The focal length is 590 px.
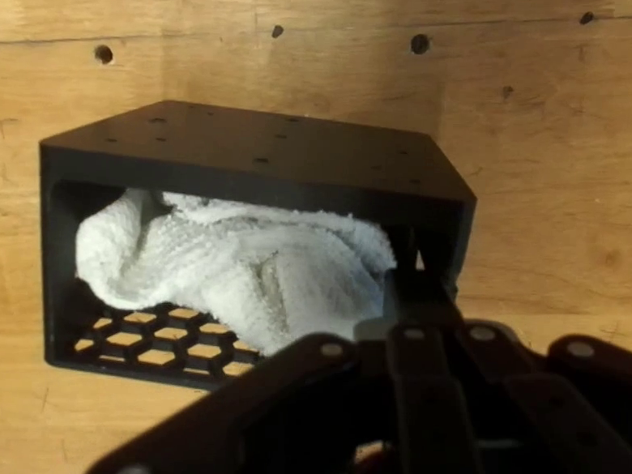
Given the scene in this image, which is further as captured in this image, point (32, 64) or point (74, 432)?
point (74, 432)

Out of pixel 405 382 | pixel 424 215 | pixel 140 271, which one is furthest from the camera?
pixel 140 271

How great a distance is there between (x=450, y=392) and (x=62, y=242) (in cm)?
14.3

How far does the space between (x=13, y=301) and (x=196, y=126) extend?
0.19 m

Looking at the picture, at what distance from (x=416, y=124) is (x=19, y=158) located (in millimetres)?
215

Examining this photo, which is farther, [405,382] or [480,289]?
[480,289]

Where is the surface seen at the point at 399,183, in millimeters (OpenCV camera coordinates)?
(26, -17, 186)

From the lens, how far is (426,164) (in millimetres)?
223

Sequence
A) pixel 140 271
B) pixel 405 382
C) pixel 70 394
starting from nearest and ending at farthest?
1. pixel 405 382
2. pixel 140 271
3. pixel 70 394

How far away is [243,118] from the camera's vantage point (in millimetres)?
273

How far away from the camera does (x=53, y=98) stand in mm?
310

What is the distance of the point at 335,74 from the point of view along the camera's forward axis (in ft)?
0.97

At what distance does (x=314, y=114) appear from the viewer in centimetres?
30.3

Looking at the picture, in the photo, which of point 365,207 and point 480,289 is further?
point 480,289

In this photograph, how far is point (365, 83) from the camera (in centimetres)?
29.7

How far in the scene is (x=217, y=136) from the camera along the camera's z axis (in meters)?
0.23

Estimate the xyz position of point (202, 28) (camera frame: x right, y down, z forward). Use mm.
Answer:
(-56, -104, 293)

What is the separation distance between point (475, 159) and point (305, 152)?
123 mm

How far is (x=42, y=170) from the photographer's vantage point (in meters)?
0.18

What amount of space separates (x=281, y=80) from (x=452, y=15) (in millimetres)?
88

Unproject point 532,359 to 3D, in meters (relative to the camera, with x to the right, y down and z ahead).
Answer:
(0.044, 0.025, 0.123)

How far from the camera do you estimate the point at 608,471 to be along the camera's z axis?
0.263ft

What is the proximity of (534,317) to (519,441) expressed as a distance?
0.25 meters
